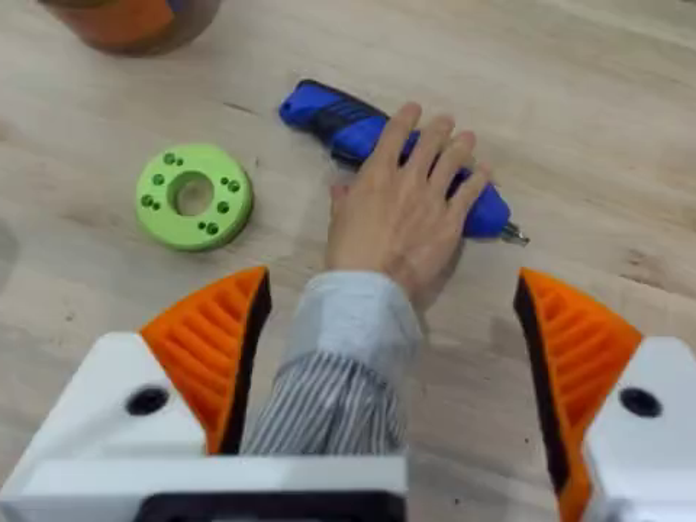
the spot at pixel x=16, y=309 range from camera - 454 millimeters
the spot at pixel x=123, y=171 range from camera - 451 millimeters
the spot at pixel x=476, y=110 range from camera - 441 millimeters
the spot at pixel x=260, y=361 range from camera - 443 millimeters
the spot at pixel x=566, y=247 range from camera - 437 millimeters
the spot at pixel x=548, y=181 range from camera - 438 millimeters
